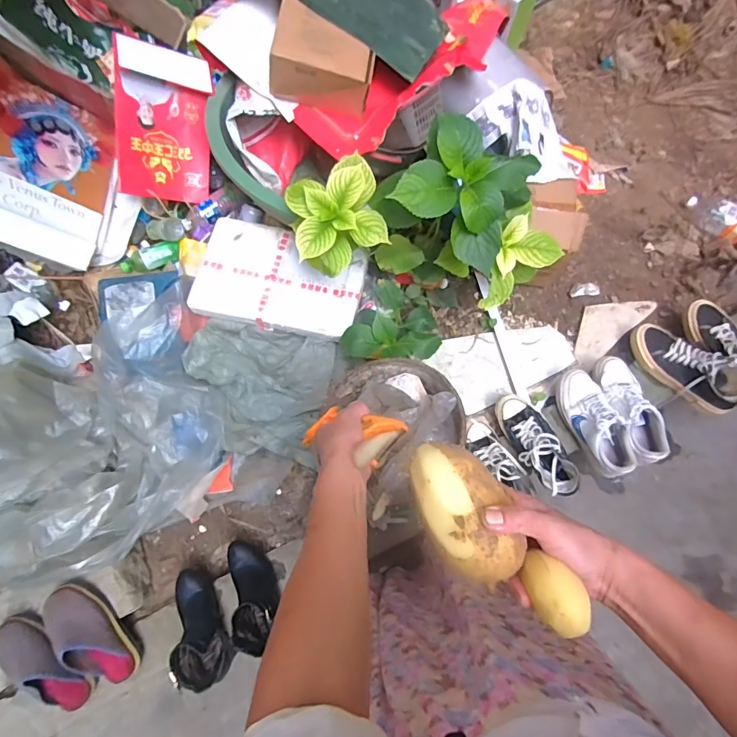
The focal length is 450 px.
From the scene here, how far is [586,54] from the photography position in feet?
4.769

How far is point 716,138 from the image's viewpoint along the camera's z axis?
1.342m

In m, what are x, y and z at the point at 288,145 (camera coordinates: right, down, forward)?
(-0.219, -0.613, 1.239)

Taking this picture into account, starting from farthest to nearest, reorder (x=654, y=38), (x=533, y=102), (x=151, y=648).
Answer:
(x=654, y=38) → (x=533, y=102) → (x=151, y=648)

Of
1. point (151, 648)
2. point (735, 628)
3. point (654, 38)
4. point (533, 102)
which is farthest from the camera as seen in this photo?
point (654, 38)

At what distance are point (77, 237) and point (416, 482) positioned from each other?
123.4 centimetres

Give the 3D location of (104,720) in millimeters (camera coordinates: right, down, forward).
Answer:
(-655, 873, 1119)

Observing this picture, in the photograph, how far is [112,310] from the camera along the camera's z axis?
1.207 metres

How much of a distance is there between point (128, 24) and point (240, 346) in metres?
0.922

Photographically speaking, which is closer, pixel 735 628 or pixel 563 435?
pixel 735 628

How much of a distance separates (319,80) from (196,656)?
1277 mm

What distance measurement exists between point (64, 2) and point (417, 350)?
1.283 m

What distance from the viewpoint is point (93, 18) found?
121.2cm

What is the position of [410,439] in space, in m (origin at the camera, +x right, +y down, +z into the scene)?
(0.082, 0.138, 0.876)

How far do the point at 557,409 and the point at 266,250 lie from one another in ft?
2.839

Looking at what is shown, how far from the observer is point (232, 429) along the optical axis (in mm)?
1141

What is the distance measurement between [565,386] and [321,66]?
0.943 meters

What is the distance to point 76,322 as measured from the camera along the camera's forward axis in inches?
50.22

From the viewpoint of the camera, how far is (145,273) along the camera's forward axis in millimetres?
1265

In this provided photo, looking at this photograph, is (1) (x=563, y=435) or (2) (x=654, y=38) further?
(2) (x=654, y=38)

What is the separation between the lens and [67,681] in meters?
0.959

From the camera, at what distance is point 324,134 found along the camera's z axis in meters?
1.095

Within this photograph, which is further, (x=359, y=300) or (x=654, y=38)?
(x=654, y=38)
